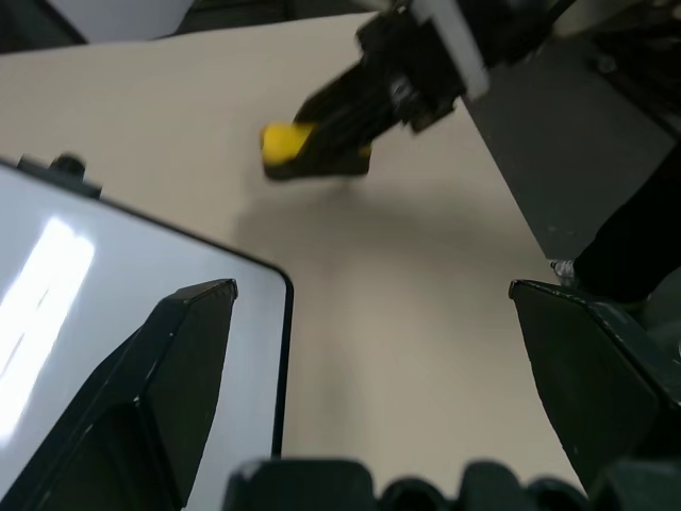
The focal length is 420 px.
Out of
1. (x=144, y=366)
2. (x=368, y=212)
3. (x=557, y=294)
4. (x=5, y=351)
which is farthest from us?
(x=368, y=212)

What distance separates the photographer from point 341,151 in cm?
23.4

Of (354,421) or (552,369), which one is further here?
(354,421)

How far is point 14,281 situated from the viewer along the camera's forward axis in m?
0.16

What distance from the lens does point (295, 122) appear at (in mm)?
256

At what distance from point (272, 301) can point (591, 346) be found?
0.544ft

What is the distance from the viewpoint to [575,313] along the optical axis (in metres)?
0.08

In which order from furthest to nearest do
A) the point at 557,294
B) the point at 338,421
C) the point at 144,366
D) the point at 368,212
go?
the point at 368,212 → the point at 338,421 → the point at 557,294 → the point at 144,366

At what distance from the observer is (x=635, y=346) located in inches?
2.62

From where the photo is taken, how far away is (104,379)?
0.203ft

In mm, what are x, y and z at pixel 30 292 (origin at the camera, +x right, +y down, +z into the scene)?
(-119, 13, 159)

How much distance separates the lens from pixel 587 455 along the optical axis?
74 mm

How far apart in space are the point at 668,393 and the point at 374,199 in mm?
243

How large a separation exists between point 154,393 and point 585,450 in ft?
0.24

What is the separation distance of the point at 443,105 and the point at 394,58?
3.3cm

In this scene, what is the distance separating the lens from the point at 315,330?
22.6 cm

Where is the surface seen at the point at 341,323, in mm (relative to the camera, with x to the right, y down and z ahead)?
(0, 36, 230)

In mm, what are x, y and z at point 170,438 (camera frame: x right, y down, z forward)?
(-27, 28, 65)

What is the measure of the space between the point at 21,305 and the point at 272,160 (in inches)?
5.39

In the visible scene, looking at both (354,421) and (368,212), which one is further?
(368,212)

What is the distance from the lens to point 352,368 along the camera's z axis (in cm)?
21.2

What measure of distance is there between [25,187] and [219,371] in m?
0.16

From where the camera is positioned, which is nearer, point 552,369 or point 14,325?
point 552,369
